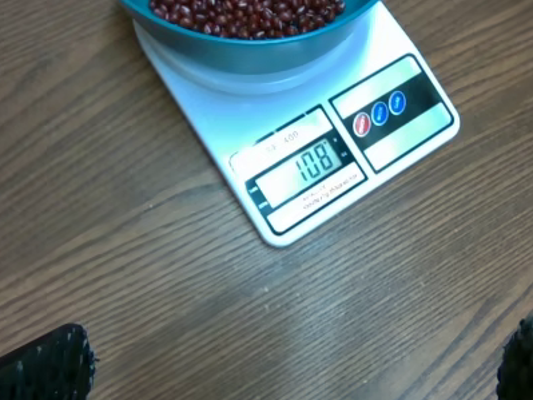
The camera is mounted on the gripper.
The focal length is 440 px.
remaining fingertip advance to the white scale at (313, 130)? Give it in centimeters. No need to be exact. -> about 19 cm
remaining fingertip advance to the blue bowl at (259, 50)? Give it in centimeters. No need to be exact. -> about 13 cm
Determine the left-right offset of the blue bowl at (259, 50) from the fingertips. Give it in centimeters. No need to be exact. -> 2 cm left
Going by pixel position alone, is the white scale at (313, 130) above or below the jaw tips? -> above
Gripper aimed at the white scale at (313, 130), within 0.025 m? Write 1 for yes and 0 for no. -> 1
